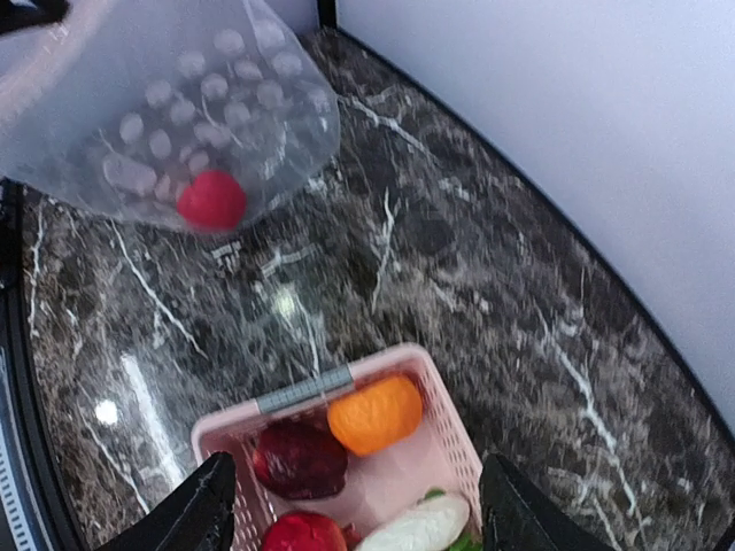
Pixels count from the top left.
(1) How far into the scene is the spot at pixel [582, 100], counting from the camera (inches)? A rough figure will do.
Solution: Approximately 15in.
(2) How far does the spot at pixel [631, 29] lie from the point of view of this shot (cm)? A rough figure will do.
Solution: I'd estimate 27cm.
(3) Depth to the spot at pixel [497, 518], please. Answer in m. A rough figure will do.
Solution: Around 0.08m.
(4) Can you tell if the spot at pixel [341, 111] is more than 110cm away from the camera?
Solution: No.
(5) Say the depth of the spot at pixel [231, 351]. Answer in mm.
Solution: The camera is 405mm from the spot at pixel [231, 351].
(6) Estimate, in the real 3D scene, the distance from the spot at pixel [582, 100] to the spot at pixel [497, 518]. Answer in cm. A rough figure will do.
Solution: Approximately 46cm.
